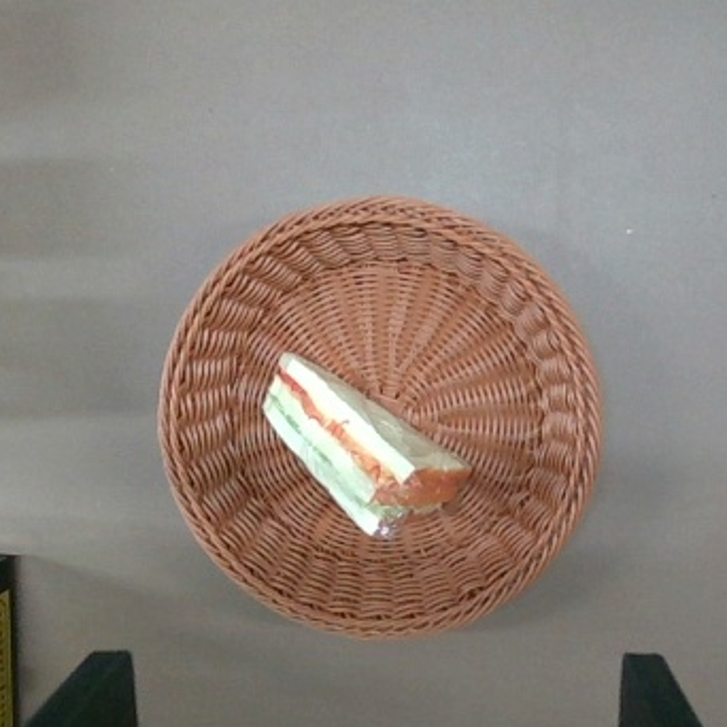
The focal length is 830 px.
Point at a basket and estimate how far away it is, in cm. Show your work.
Position in the image: (404, 296)
Edges: (160, 417), (600, 417)
Apparent span = 600 - 160 = 440 px
True span ≈ 29.0 cm
Distance = focal length × true span / apparent span = 830 × 29.0 / 440 = 54.7 cm
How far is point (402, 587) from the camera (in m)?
0.581
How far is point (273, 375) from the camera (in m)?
0.580
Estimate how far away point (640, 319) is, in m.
0.579
